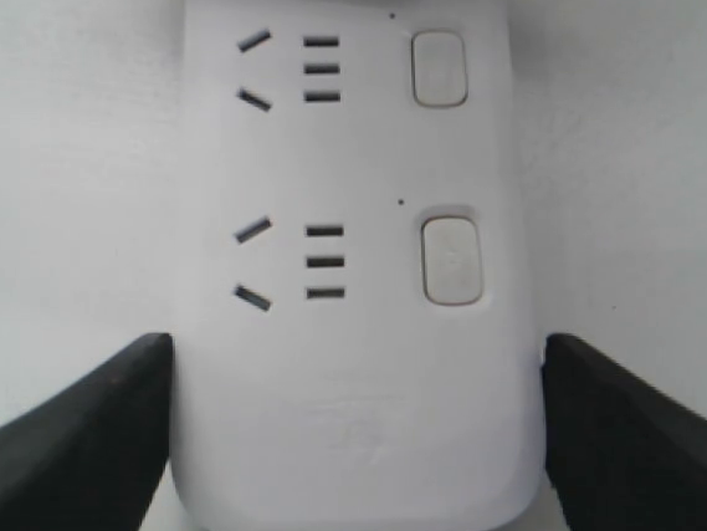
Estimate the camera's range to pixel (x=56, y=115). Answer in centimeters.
15.2
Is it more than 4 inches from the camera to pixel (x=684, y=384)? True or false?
true
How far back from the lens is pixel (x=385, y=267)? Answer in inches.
4.7
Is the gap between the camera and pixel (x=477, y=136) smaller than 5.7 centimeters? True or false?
false
